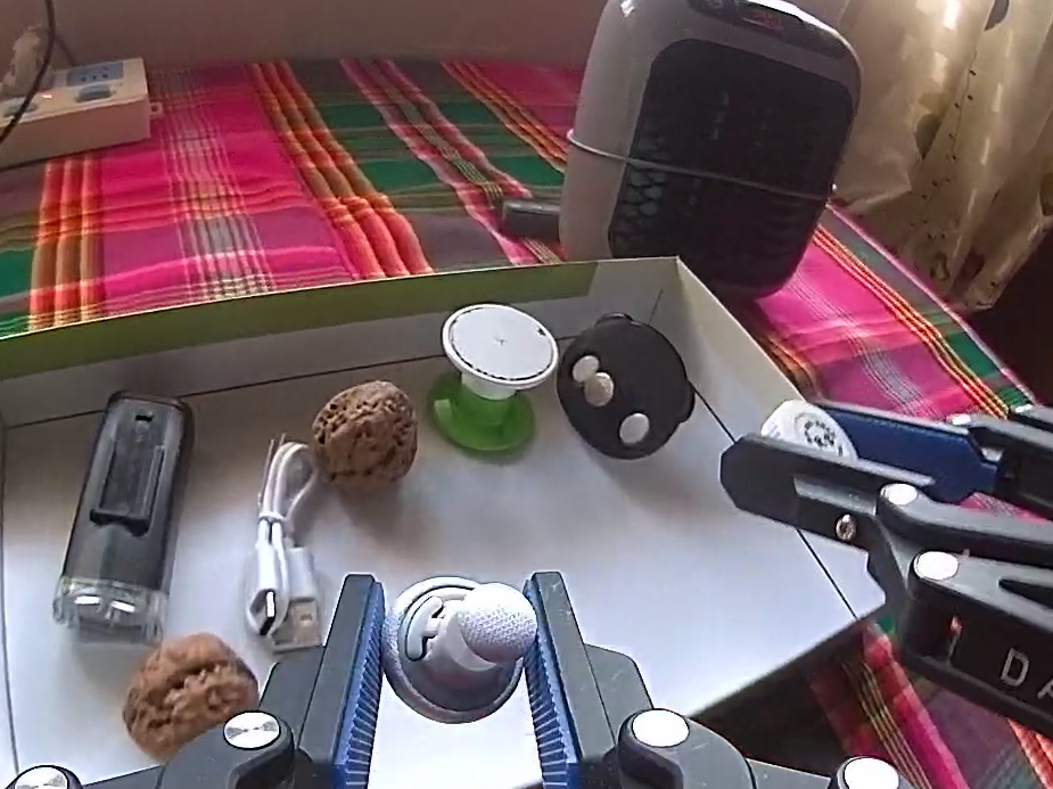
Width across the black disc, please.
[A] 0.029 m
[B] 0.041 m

[B] 0.041 m

